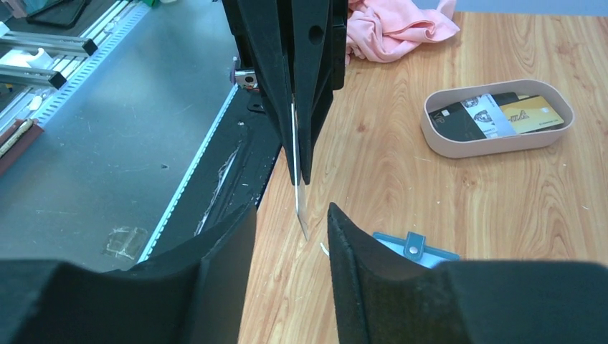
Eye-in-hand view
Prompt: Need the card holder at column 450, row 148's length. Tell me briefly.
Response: About 8 inches, I think.

